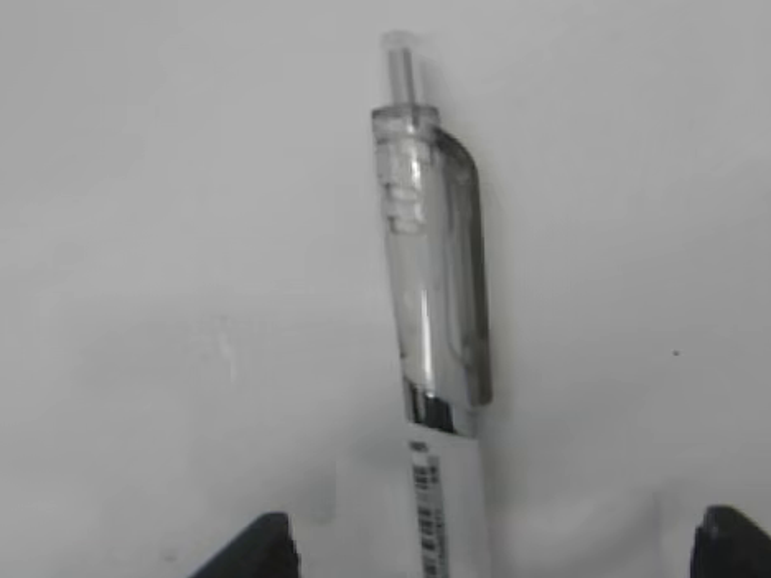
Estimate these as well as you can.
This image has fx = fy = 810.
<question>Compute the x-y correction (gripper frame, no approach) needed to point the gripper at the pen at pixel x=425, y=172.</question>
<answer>0.4in to the left, then 1.9in up</answer>
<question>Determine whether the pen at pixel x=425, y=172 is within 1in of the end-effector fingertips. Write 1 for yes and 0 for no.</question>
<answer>0</answer>
